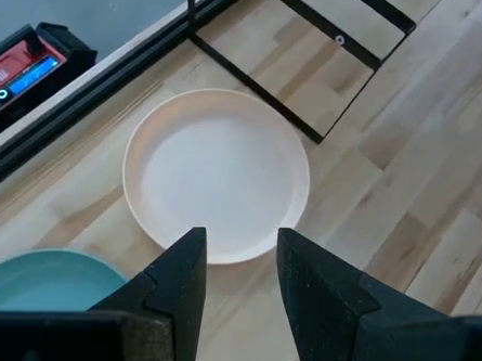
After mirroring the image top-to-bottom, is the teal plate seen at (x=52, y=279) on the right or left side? Left.
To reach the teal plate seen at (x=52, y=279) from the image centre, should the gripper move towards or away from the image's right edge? Away from.
